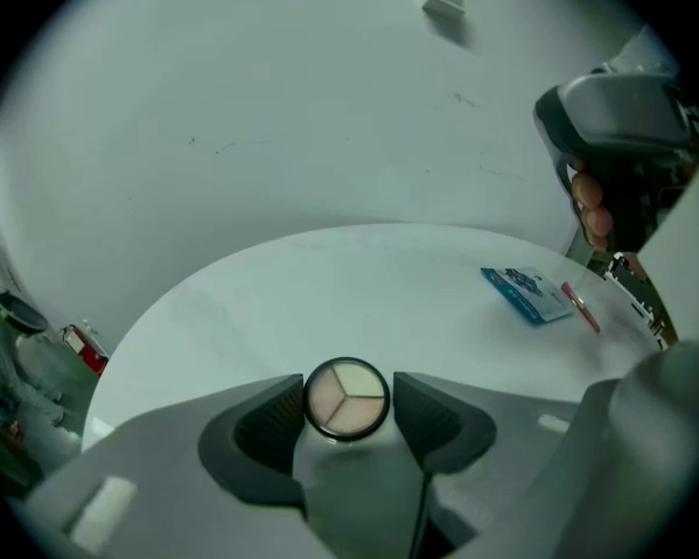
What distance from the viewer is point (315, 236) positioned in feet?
1.053

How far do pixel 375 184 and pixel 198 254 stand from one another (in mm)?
465

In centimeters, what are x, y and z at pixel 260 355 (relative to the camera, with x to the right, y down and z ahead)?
(-6.9, 5.9, 12.1)

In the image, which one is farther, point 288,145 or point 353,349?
point 288,145

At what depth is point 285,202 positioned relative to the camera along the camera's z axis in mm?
349

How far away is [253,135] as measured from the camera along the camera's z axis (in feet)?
0.860

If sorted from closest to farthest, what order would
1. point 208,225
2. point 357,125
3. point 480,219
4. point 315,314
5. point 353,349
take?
point 353,349
point 315,314
point 357,125
point 208,225
point 480,219

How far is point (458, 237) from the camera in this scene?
352mm

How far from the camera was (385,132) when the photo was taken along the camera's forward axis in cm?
29.7

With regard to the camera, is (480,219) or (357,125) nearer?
(357,125)

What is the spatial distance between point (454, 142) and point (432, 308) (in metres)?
0.406

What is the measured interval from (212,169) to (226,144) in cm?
6.1

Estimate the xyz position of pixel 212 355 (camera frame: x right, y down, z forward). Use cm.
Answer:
(-11.2, 6.2, 11.5)

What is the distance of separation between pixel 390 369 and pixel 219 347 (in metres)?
0.139

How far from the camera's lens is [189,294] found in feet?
0.569

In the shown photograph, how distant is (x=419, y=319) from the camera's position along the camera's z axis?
0.158 metres

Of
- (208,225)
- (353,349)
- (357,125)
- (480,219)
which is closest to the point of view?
(353,349)

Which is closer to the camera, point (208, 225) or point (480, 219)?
point (208, 225)

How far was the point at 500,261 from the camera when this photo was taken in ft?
0.863

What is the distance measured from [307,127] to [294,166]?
0.079 meters

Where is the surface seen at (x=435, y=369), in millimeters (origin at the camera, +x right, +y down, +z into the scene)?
(65, 67, 116)

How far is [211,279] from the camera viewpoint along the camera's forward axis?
0.201 metres

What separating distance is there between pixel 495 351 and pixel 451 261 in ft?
0.530
